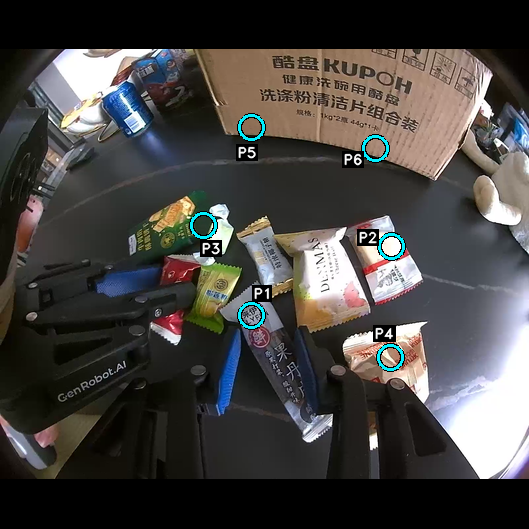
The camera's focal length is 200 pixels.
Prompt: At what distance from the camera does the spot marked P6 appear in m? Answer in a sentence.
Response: The range from the camera to the spot marked P6 is 0.142 m.

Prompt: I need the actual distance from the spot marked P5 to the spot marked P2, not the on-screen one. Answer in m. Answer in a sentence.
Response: The spot marked P5 and the spot marked P2 sit about 0.172 m from each other.

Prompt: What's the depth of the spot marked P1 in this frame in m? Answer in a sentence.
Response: From where the picture was taken, the spot marked P1 is about 0.125 m away.

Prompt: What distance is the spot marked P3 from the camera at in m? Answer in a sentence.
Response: The camera is separated from the spot marked P3 by 0.159 m.

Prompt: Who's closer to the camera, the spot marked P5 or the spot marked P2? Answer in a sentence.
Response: Between the spot marked P2 and the spot marked P5, the nearer to the camera turns out to be the spot marked P2.

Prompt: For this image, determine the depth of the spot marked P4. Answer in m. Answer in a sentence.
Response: The spot marked P4 lies at roughly 0.093 m from the camera.

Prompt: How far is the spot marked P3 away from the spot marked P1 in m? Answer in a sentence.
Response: distance from the spot marked P3 to the spot marked P1 is roughly 0.086 m

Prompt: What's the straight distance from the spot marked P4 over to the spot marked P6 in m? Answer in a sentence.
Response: The estimated distance from the spot marked P6 to the spot marked P4 is 0.175 m.

